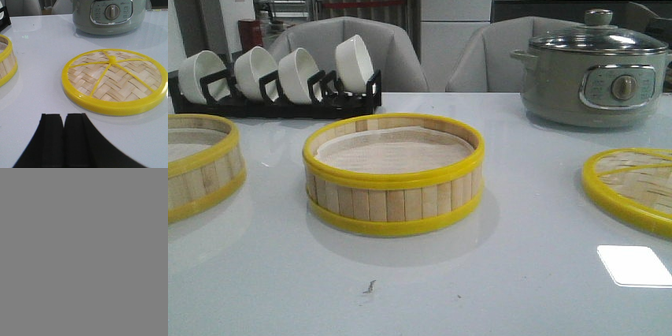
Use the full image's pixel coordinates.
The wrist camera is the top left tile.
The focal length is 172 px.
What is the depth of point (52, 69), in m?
0.443
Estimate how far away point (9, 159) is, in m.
0.253
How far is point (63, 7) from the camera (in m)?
0.897
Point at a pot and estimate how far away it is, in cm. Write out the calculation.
Pixel: (108, 15)
Edges: (72, 17), (144, 17)
Apparent size = 144 − 72 = 72 px
Actual size ≈ 22.7 cm
Distance = focal length × actual size / apparent size = 172 × 22.7 / 72 = 54.2 cm
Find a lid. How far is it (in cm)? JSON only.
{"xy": [115, 80], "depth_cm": 32.5}
